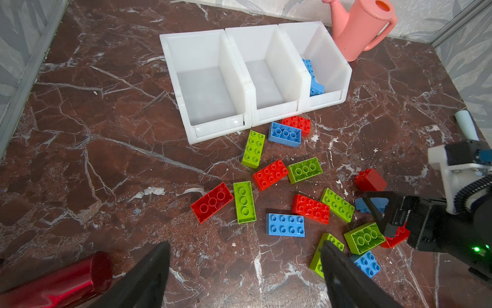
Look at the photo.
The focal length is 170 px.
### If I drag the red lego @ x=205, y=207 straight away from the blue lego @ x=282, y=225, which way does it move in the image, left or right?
Left.

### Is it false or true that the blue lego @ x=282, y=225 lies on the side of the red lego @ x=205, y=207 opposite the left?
True.

